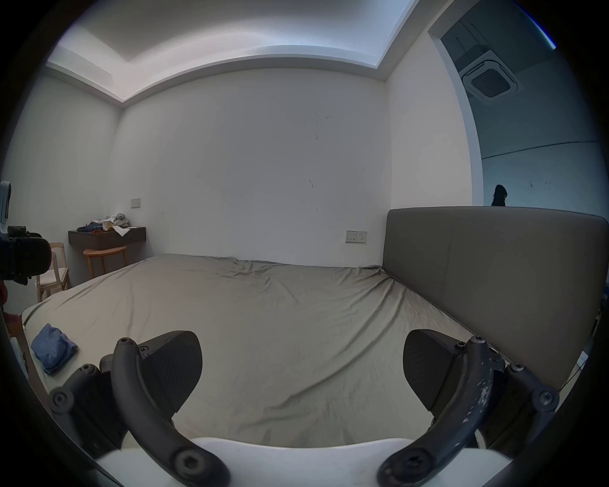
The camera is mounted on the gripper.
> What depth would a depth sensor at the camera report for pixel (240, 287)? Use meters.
0.90
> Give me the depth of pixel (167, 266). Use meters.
1.05
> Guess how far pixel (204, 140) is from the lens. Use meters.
1.26
